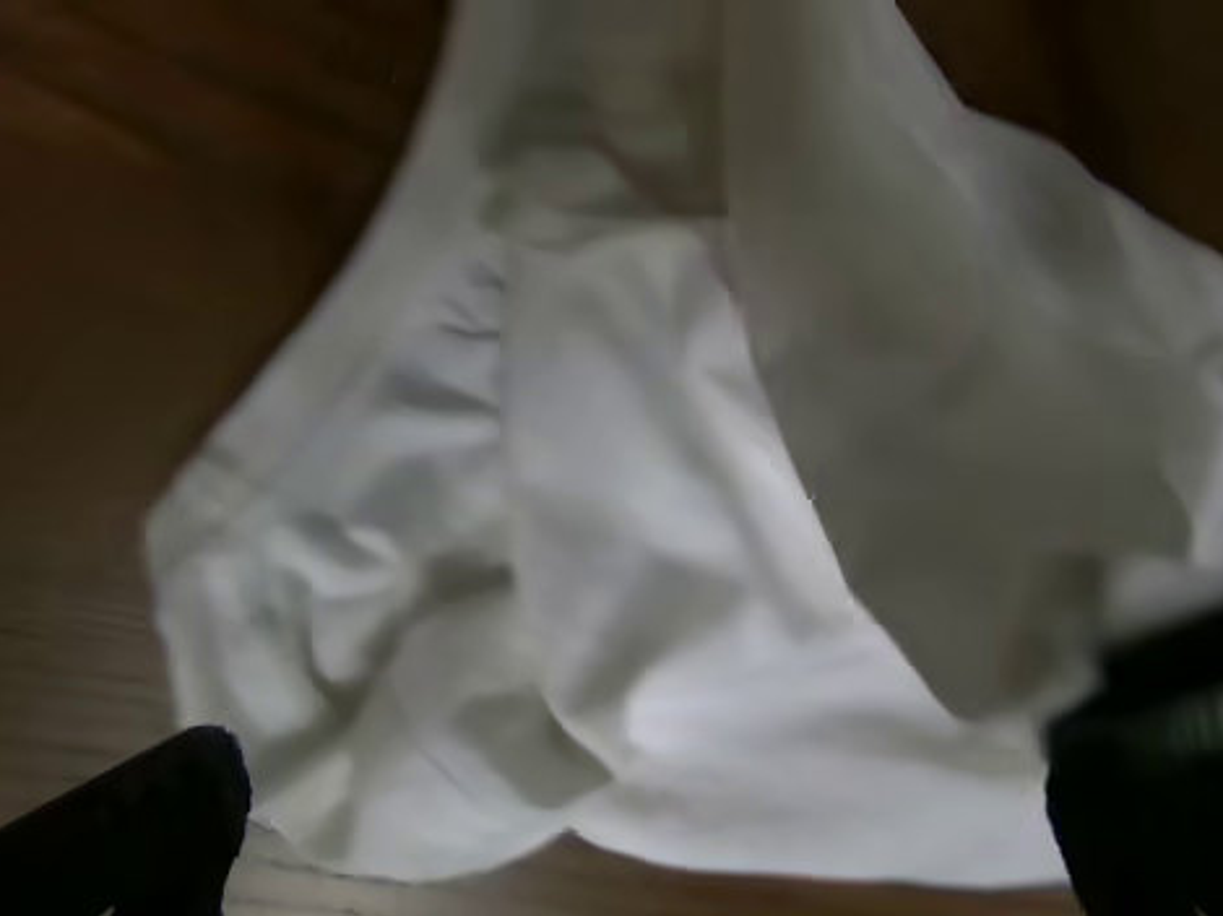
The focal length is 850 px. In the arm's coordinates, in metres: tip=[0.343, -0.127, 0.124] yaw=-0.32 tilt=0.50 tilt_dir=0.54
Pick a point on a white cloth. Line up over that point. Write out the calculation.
White cloth: pixel (521, 633)
Spot straight below the gripper: (480, 564)
Gap right in the picture ≈ 0.008 m
Gap up in the picture ≈ -0.014 m
Picture right, in the arm's axes = (cos(yaw), sin(yaw)) = (cos(-0.32), sin(-0.32)) = (0.949, -0.315)
Picture up, in the arm's axes = (-sin(yaw), cos(yaw)) = (0.315, 0.949)
Move = gap right × picture right + gap up × picture up = 0.008 × (0.949, -0.315) + (-0.014) × (0.315, 0.949) = (0.003, -0.016) m
New position = tip + move = (0.343, -0.127) + (0.003, -0.016) = (0.346, -0.143) m
Length of the move = √(0.003² + (-0.016)²) = 0.016 m
Lined up before the move (within 0.02 m)? 0.016 < 0.02, so yes
